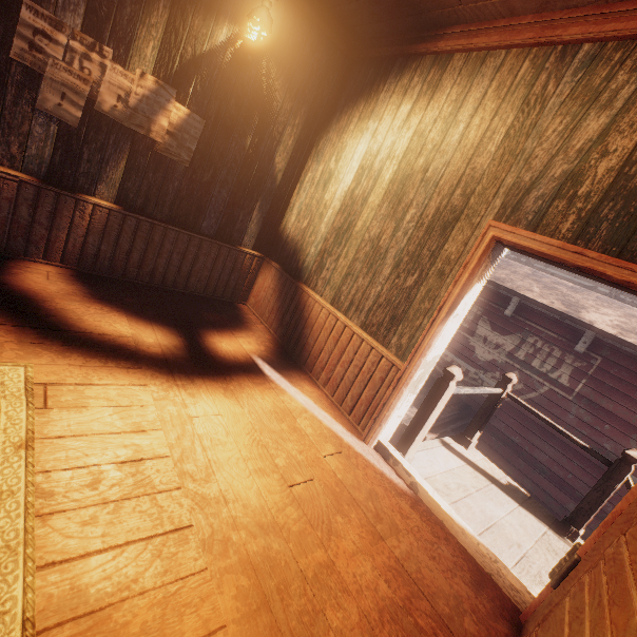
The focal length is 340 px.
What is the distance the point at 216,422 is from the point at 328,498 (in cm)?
102

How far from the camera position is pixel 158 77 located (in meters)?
3.53

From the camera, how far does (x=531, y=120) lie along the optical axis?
2703mm

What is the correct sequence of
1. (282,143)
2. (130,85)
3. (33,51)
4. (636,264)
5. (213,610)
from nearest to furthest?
(213,610)
(636,264)
(33,51)
(130,85)
(282,143)

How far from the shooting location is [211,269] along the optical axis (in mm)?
4841

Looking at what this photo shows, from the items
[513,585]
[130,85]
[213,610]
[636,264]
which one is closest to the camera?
[213,610]

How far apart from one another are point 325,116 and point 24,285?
4095 mm

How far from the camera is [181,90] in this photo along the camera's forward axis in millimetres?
3684

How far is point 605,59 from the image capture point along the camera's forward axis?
239cm

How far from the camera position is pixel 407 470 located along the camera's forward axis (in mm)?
3054

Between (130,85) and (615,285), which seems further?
(130,85)

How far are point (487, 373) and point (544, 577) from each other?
5677mm

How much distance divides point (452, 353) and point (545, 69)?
6.98 meters

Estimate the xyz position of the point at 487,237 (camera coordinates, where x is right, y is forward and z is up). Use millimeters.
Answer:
(1390, 2736, 664)

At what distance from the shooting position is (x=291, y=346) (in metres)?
4.45

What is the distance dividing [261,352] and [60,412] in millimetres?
2197

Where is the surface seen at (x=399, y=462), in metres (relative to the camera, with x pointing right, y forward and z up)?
(0.75, 3.13, -1.33)

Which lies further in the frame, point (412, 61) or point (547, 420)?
point (547, 420)

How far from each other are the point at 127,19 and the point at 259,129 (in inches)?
62.9

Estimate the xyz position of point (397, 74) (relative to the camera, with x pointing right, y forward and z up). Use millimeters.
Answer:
(911, 3851, 2826)

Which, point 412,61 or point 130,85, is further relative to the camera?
point 412,61

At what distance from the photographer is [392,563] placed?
220 cm

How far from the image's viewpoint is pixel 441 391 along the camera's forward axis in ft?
10.6
